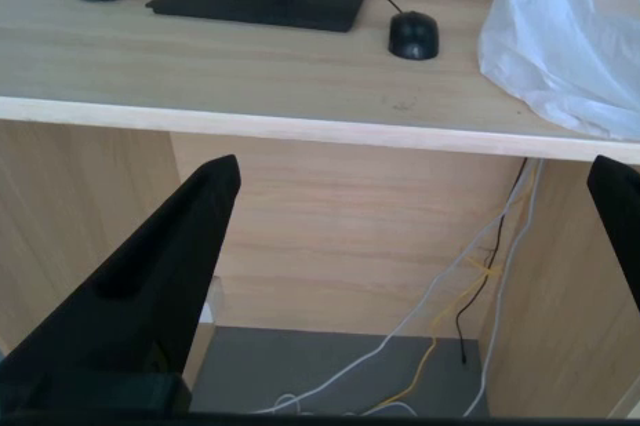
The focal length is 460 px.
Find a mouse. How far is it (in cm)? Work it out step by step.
Position in the image: (414, 36)
Edges: (389, 35), (437, 35)
Apparent size = 437 − 389 = 48 px
Actual size ≈ 4.8 cm
Depth = focal length × actual size ÷ apparent size = 460 × 4.8 ÷ 48 = 46.0 cm
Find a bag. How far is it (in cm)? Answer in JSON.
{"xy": [620, 73], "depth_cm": 32.3}
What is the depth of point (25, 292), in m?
0.570
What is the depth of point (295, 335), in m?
1.246
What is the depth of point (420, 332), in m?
1.246
